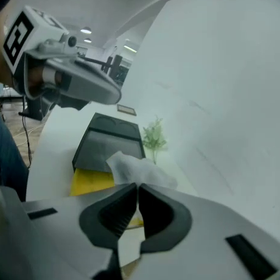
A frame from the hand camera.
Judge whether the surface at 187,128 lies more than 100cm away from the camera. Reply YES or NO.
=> NO
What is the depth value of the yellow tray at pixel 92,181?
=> Roughly 23.1cm.
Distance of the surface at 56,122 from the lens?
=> Somewhere near 30.5cm.
